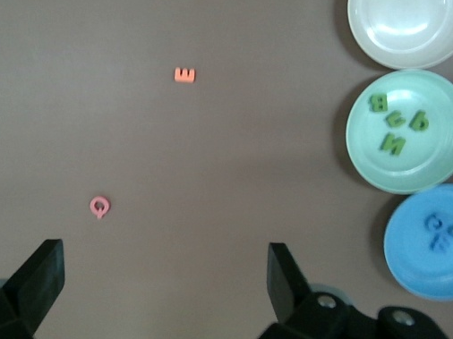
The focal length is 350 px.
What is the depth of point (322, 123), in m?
0.579
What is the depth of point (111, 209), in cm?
60.8
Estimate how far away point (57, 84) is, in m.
0.589
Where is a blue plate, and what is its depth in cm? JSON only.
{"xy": [418, 272], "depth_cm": 58.5}
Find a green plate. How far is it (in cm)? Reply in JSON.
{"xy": [444, 151], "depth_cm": 56.4}
